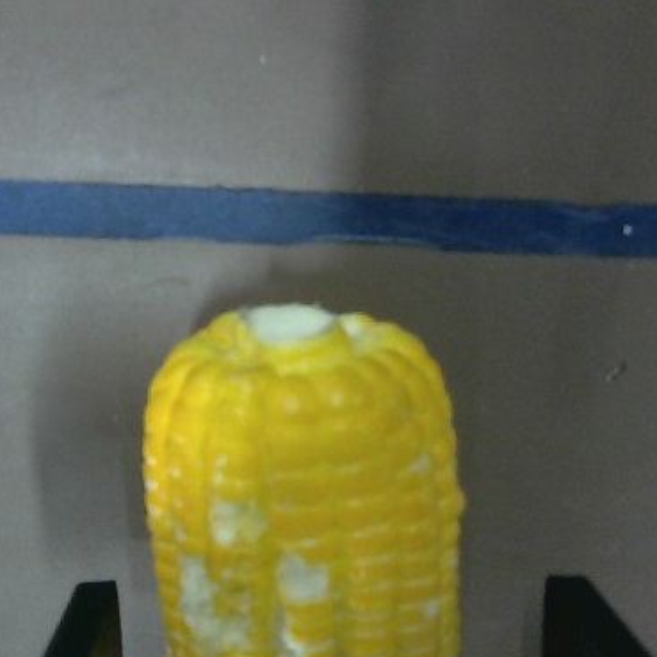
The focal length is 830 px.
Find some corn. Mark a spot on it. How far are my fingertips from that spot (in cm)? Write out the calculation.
Where the fingertips would meet: pixel (327, 611), depth ≈ 16.0 cm
Corn: pixel (307, 499), depth ≈ 11.2 cm
Ahead = object depth - fingertip depth = 11.2 - 16.0 = -4.8 cm
Right of the fingertips ≈ -0.6 cm
Down from the fingertips ≈ -3.2 cm
Straight-line distance = √(ahead² + right² + down²) = √((-4.8)² + (-0.6)² + (-3.2)²) = 5.8 cm
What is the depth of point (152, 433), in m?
0.127
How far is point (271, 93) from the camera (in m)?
0.144
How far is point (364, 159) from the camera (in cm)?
14.7
